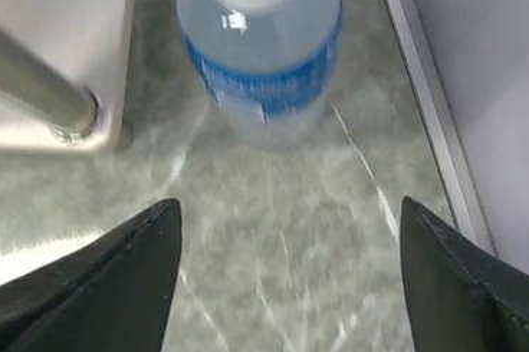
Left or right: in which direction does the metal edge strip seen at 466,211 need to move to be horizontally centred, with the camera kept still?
left

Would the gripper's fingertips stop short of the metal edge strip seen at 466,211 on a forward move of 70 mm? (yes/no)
yes

